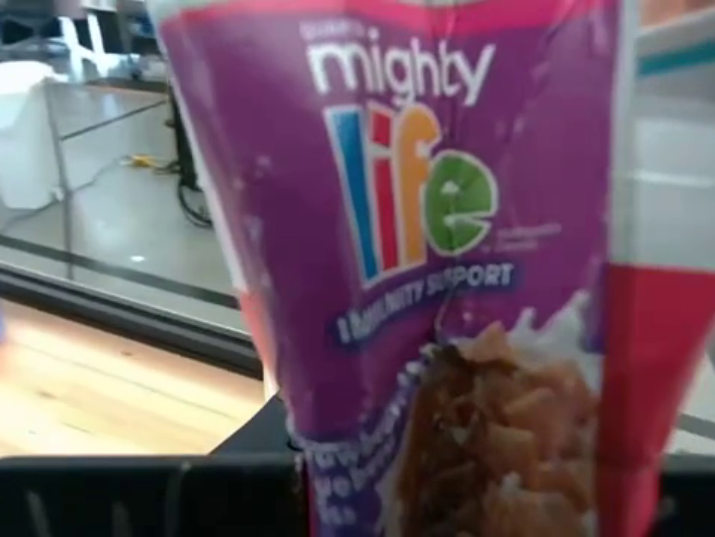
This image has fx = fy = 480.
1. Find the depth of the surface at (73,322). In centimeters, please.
36.6 centimetres
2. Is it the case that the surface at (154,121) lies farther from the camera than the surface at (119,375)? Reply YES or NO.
YES
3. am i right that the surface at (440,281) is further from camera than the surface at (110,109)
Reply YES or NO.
NO
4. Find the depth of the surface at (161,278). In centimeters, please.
181.4 centimetres
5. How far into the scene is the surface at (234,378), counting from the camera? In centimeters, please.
33.7 centimetres
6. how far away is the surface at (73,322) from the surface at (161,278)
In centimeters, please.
154.1 centimetres
